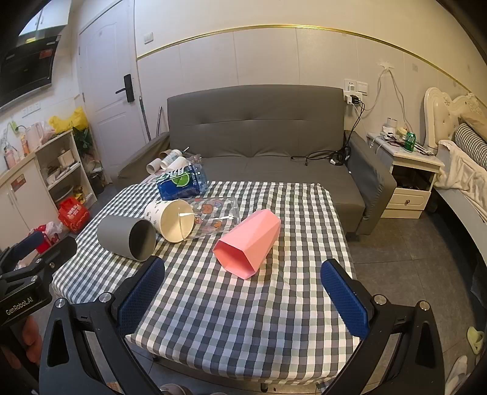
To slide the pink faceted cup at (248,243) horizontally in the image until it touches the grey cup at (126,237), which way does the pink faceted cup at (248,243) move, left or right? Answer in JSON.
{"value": "left"}
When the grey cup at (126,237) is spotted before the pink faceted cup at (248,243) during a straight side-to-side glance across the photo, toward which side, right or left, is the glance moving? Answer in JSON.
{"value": "right"}
